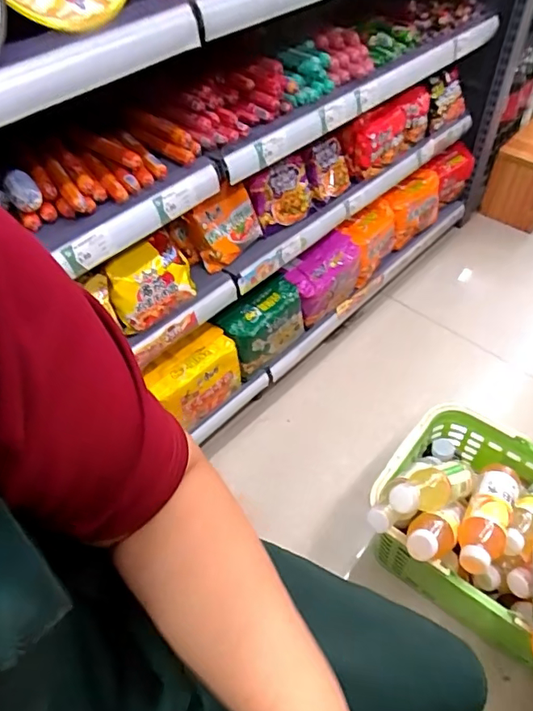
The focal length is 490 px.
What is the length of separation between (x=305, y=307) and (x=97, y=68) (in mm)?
624

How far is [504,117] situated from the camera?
147.3 centimetres

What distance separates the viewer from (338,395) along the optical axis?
125.8 cm

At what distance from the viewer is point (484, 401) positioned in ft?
4.035

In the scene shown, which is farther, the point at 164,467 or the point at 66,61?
the point at 66,61

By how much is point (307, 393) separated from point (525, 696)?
0.755 metres

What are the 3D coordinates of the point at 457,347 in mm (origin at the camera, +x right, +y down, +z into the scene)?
(526, -20, 1325)

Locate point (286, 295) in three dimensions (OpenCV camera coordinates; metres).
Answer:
(0.044, -0.126, 1.062)

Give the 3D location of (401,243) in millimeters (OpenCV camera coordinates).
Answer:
(364, -297, 1322)

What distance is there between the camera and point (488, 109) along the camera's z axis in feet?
4.358

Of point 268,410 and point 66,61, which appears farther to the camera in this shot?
point 268,410

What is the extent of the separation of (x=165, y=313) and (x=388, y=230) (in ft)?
2.170

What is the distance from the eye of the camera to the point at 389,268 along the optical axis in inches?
52.36

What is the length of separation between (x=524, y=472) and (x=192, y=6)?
879 mm

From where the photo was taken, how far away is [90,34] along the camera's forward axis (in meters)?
0.579

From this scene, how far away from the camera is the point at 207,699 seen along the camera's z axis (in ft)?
1.104

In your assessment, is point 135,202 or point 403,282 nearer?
point 135,202

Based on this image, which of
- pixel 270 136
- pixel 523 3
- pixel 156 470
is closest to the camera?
pixel 156 470

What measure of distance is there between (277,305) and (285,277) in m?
0.084

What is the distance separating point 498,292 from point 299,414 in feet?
2.955

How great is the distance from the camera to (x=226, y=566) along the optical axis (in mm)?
290

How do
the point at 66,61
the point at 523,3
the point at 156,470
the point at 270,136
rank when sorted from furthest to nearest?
the point at 523,3 → the point at 270,136 → the point at 66,61 → the point at 156,470

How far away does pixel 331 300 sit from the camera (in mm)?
1152
